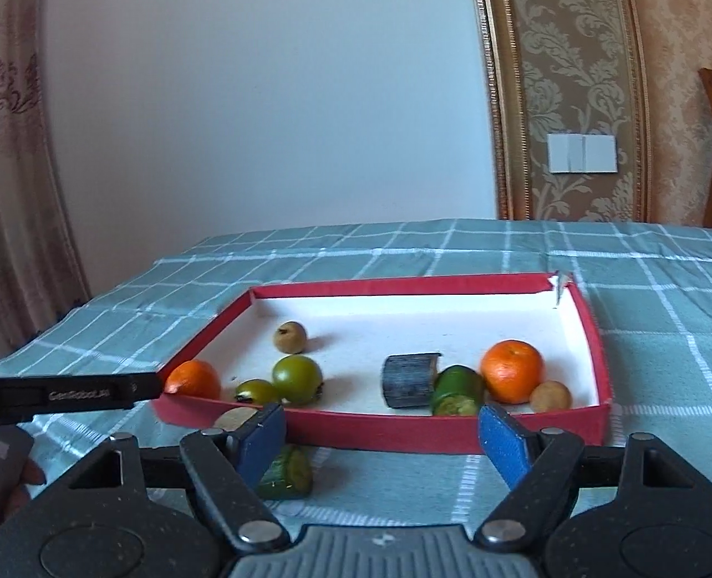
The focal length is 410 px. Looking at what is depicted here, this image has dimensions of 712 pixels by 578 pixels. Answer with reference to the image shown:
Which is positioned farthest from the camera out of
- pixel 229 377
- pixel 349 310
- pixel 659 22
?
pixel 659 22

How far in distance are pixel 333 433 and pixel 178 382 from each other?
12.7cm

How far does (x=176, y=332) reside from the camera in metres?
0.45

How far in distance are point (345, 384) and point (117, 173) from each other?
3.509 ft

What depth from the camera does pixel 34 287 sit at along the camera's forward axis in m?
0.95

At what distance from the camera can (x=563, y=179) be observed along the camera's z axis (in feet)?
2.75

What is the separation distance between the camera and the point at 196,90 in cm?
93.2

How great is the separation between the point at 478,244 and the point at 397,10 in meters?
0.62

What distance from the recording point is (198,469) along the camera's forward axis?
0.07 metres

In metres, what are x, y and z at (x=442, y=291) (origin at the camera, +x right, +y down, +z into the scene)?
(0.082, 0.002, 0.386)

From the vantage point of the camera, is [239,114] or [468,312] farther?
[239,114]

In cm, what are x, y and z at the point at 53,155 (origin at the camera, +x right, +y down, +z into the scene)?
(-95.1, -42.9, 99.4)

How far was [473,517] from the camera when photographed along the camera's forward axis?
0.18 m

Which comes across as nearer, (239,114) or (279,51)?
(279,51)

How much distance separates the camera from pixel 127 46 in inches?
35.09

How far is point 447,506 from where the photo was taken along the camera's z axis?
7.47 inches

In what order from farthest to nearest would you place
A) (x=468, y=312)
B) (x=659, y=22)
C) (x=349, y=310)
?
(x=659, y=22) → (x=349, y=310) → (x=468, y=312)

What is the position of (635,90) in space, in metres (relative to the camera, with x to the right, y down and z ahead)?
(0.648, -0.484, 0.734)

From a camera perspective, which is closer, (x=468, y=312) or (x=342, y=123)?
(x=468, y=312)

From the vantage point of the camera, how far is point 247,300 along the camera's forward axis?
433 millimetres

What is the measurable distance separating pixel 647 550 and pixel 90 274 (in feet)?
4.67

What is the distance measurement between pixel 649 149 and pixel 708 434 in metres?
0.89

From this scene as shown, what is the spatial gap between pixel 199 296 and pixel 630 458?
0.55 meters
